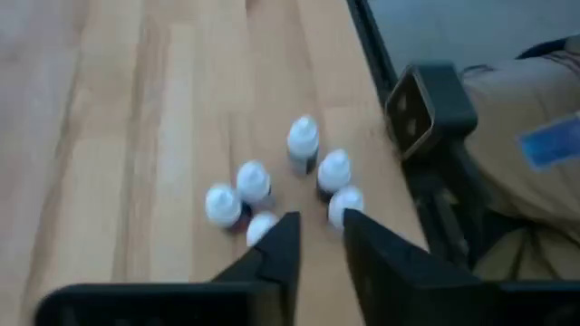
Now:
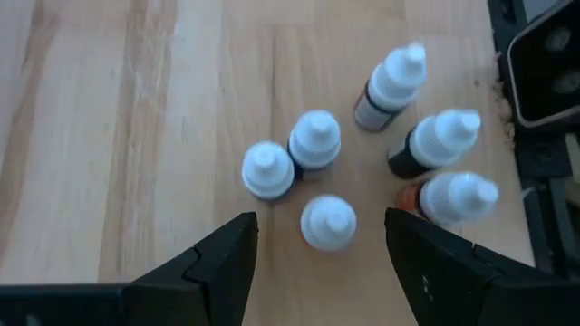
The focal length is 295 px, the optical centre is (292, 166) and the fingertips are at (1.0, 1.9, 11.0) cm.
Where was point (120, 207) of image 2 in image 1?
[124, 250]
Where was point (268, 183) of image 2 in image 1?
[223, 216]
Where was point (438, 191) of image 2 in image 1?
[334, 207]
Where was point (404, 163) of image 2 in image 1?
[320, 192]
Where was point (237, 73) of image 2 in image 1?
[206, 147]
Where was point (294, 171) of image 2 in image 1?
[242, 206]
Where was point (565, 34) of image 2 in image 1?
[405, 99]
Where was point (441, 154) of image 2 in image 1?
[332, 180]
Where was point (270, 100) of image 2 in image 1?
[229, 161]
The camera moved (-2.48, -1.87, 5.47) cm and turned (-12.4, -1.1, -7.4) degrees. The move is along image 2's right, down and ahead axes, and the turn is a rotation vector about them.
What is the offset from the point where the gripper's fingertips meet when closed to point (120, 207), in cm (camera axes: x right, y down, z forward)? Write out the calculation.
Same point in image 1: (124, 250)
Lens distortion: small
Corrected for the turn = (124, 250) rotated by (12.4, 1.1, 7.4) degrees = (131, 163)
Shift in y = 163 - 207 = -44 px
Pixels from centre = 163 - 166 = -3 px
Depth = (focal length · move down - pixels from centre · move ahead) / shift = (295 · (-1.87) - (-3) · 5.47) / (-44) = (-551.65 - (-16.41)) / (-44) = -535.24 / (-44) = 12.2 cm
Right of the camera = (x - centre x) · depth / focal length = (120 - 292) · 12.2 / 295 = -7.1 cm
Down from the camera = (y - centre y) · depth / focal length = (207 - 166) · 12.2 / 295 = 1.7 cm
From the fingertips = (right, down, depth) - fingertips = (-7.1, 1.7, 12.2) - (1.0, 1.9, 11.0) = (-8.1, -0.2, 1.2) cm
Between the fingers? no
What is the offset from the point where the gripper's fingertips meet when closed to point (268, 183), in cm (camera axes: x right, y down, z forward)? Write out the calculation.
Same point in image 1: (223, 216)
Lens distortion: small
Corrected for the turn = (223, 216) rotated by (12.4, 1.1, 7.4) degrees = (228, 143)
Shift in x = 228 - 268 = -40 px
Pixels from centre = 228 - 292 = -64 px
Depth = (focal length · move right - pixels from centre · move ahead) / shift = (295 · (-2.48) - (-64) · 5.47) / (-40) = (-731.6 - (-350.08)) / (-40) = -381.52 / (-40) = 9.5 cm
Right of the camera = (x - centre x) · depth / focal length = (268 - 292) · 9.5 / 295 = -0.8 cm
Down from the camera = (y - centre y) · depth / focal length = (183 - 166) · 9.5 / 295 = 0.5 cm
From the fingertips = (right, down, depth) - fingertips = (-0.8, 0.5, 9.5) - (1.0, 1.9, 11.0) = (-1.8, -1.4, -1.5) cm
Between the fingers? maybe
